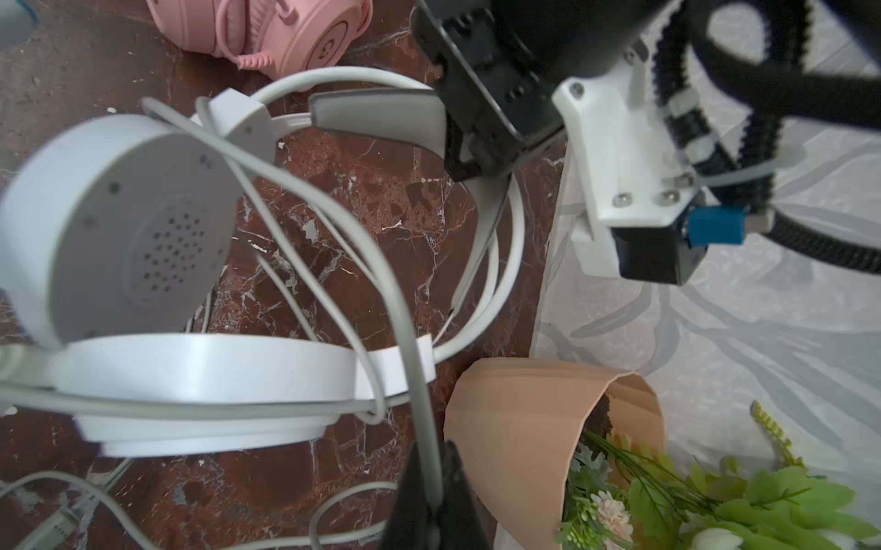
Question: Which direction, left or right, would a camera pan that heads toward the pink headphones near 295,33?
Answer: Left

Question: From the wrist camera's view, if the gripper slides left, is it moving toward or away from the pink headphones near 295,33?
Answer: Toward

